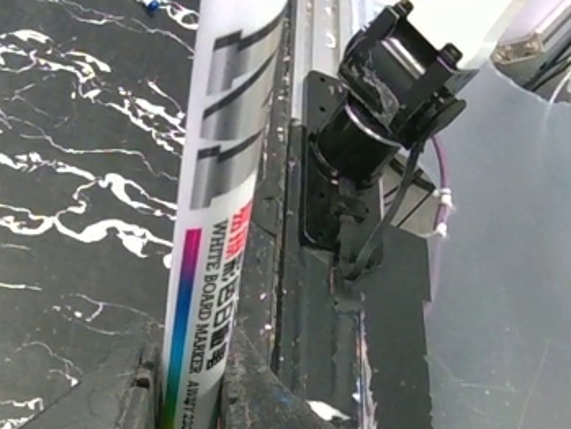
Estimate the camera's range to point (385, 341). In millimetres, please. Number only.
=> 522
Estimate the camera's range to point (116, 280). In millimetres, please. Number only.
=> 448
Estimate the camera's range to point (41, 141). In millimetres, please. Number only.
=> 485
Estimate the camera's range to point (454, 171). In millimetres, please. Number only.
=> 684
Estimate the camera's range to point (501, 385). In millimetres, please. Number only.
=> 551
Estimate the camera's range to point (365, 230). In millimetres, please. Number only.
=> 570
